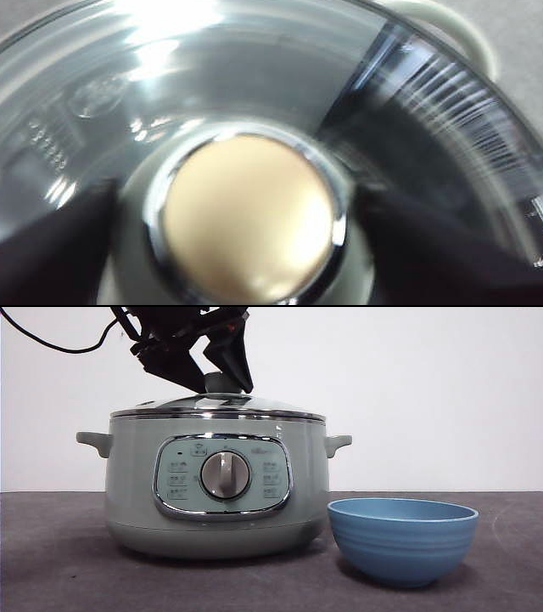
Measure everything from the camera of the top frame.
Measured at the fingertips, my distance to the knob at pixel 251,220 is 2.0 cm.
